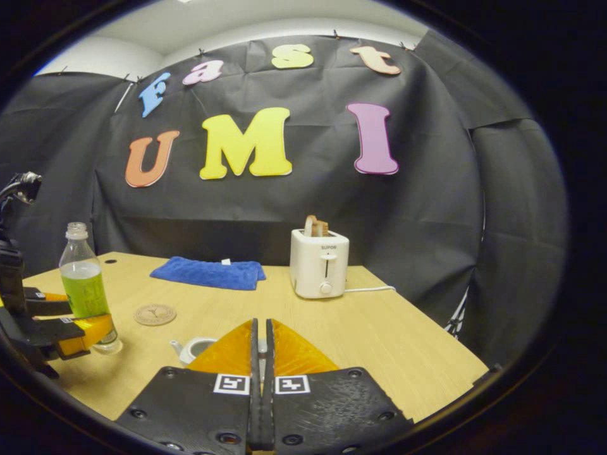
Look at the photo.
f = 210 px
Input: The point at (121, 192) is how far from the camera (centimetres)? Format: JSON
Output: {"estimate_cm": 78.8}
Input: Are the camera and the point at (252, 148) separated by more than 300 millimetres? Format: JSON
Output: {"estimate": true}
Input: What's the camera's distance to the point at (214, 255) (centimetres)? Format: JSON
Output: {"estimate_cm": 78.3}
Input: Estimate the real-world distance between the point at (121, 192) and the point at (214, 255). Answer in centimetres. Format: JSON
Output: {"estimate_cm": 70.2}
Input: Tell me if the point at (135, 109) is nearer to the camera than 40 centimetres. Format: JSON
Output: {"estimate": false}
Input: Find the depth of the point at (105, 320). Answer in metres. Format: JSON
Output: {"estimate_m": 0.133}
